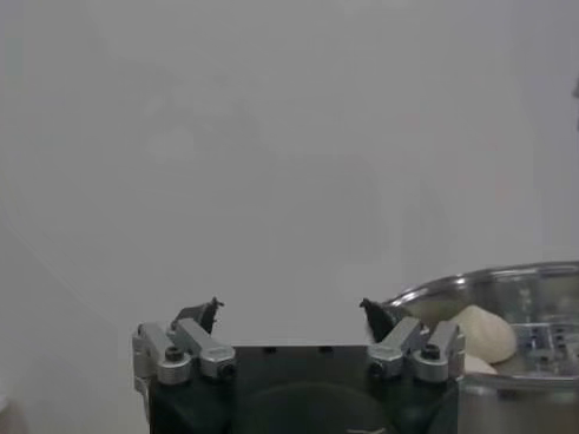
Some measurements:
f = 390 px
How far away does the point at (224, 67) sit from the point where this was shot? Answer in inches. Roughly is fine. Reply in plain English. The point at (224, 67) lies at roughly 25 inches from the camera.
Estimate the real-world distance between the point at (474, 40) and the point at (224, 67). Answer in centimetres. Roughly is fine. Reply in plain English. Measured in 3D, the distance from the point at (474, 40) to the point at (224, 67) is 42 centimetres.
